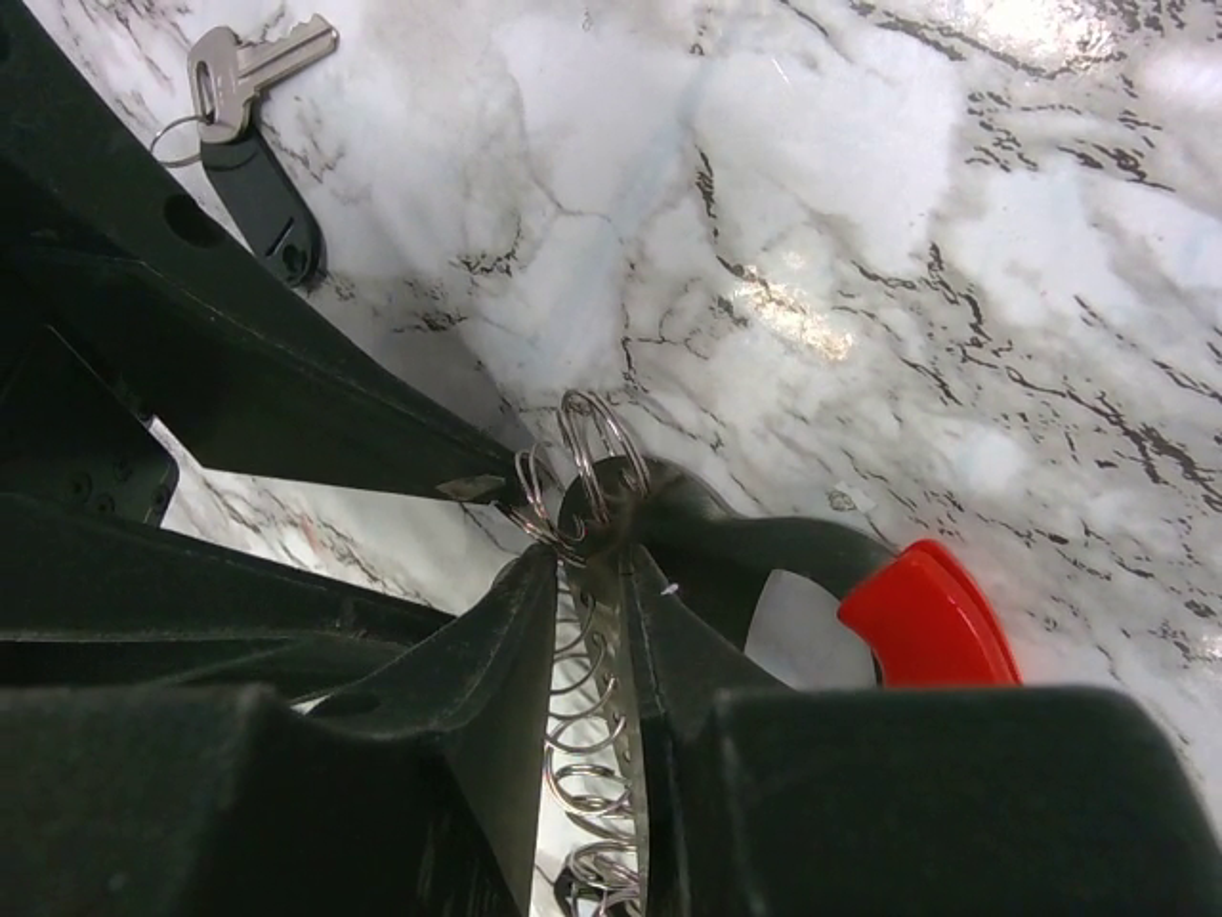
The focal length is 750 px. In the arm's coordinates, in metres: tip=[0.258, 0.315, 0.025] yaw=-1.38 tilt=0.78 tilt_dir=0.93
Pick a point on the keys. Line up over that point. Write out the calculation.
Keys: at (258, 142)
Where the gripper would land: (608, 546)
Offset right in the image: about -0.097 m
Offset up in the image: about 0.083 m
Image right, in the arm's axes = (cos(yaw), sin(yaw)) = (cos(-1.38), sin(-1.38)) = (0.190, -0.982)
Image up, in the arm's axes = (-sin(yaw), cos(yaw)) = (0.982, 0.190)
Move = offset right * image right + offset up * image up = -0.097 * (0.190, -0.982) + 0.083 * (0.982, 0.190) = (0.063, 0.111) m
New position = tip + move = (0.258, 0.315) + (0.063, 0.111) = (0.321, 0.426) m
Distance to move = sqrt(0.063^2 + 0.111^2) = 0.128 m
Lined up to begin with (within 0.02 m)? 0.128 >= 0.02, so no
